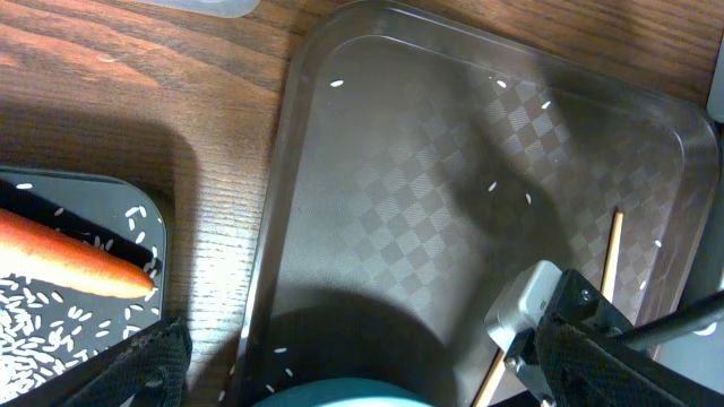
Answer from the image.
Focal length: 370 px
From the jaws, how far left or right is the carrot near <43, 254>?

left 149 mm

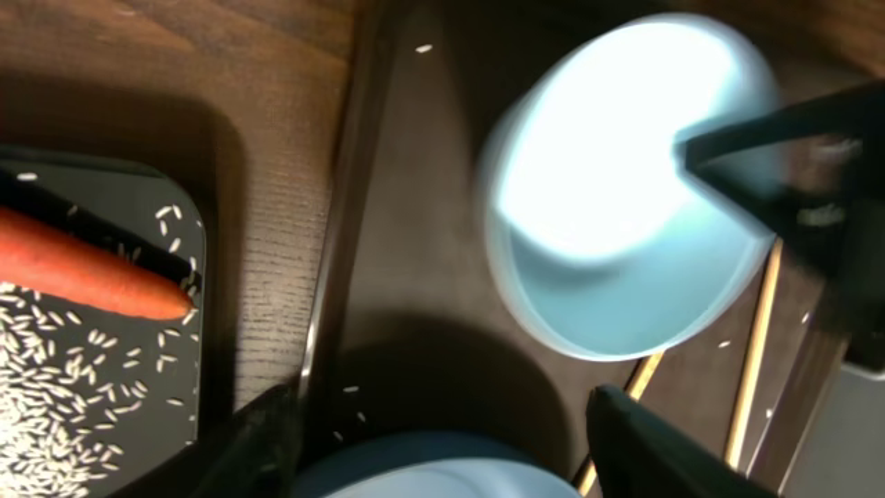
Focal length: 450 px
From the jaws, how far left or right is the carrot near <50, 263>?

left 145 mm

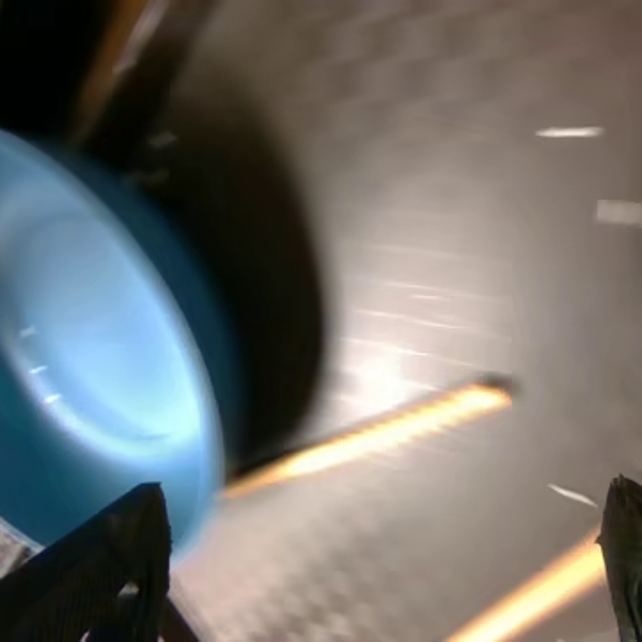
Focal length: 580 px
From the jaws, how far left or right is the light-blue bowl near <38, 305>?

left 181 mm

